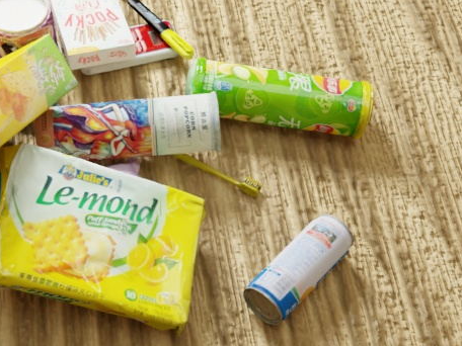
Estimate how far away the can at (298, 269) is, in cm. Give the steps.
Edge pixels: (344, 223), (254, 314)
Real span parallel to the image plane ~ 14.1 cm
Span in the image = sqrt((344 - 254)**2 + (314 - 223)**2) = 128 px
Focal length ~ 930 px
Depth = focal length * real span / span in the image = 930 * 14.1 / 128 = 102.4 cm
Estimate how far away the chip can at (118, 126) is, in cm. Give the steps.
Edge pixels: (38, 144), (219, 128)
Real span parallel to the image plane ~ 21.2 cm
Span in the image = sqrt((219 - 38)**2 + (144 - 128)**2) = 182 px
Depth = focal length * real span / span in the image = 930 * 21.2 / 182 = 108.3 cm
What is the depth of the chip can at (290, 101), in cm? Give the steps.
Edge pixels: (185, 85), (371, 112)
Real span parallel to the image plane ~ 22.9 cm
Span in the image = sqrt((371 - 185)**2 + (112 - 85)**2) = 188 px
Depth = focal length * real span / span in the image = 930 * 22.9 / 188 = 113.3 cm
